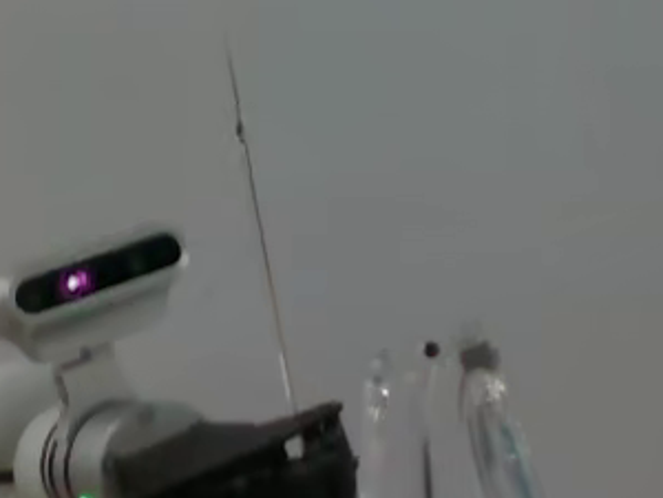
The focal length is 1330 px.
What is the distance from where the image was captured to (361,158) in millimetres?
800

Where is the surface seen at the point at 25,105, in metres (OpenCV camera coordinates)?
(-0.179, -0.084, 0.770)

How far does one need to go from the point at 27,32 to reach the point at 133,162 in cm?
9.8

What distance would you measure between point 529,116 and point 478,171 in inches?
1.77

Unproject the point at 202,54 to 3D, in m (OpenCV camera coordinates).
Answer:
(-0.076, -0.114, 0.777)

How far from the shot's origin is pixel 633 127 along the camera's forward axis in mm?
814

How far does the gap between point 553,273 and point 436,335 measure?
0.081 m

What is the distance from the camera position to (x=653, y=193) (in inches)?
32.43

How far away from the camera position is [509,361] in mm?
836

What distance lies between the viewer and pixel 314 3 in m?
0.779

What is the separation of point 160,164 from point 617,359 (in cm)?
30.6

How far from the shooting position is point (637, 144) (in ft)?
2.678

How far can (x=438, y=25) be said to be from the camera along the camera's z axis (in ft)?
2.590

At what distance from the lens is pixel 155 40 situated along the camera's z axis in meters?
0.772

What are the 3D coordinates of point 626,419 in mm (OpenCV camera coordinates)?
(182, 104, 851)

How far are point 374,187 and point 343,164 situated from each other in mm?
23

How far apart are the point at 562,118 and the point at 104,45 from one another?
27.6 cm

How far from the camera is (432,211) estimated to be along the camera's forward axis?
811 mm
